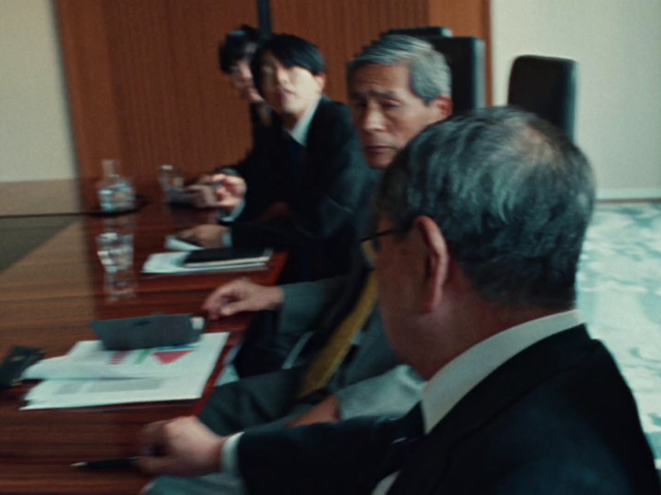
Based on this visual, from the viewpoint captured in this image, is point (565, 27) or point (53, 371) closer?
point (53, 371)

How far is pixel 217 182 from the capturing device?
2.69m

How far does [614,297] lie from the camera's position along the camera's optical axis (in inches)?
143

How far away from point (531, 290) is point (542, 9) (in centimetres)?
466

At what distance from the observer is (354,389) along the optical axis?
1.49 metres

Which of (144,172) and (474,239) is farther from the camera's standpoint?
(144,172)

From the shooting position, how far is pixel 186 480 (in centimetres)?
139

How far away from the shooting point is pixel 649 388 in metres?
2.77

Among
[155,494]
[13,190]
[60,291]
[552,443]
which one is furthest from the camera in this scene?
[13,190]

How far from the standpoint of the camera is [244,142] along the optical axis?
5244 mm

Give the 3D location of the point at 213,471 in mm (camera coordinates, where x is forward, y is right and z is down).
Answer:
(1212, -167, 320)

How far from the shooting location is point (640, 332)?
10.6ft

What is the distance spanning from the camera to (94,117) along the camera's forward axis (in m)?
5.26

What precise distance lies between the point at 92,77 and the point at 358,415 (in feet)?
14.0

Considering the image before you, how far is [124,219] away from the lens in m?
2.61

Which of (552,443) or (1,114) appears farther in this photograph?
(1,114)

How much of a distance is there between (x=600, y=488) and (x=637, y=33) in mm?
4922

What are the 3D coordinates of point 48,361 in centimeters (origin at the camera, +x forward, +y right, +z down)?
(136, -45, 18)

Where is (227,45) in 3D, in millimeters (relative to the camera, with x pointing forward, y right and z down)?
(3354, -405, -799)

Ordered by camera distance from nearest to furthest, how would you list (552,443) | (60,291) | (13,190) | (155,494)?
(552,443) < (155,494) < (60,291) < (13,190)

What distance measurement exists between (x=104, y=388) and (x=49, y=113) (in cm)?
434

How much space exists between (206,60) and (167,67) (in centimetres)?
26

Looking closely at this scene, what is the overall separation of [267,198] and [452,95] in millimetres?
674
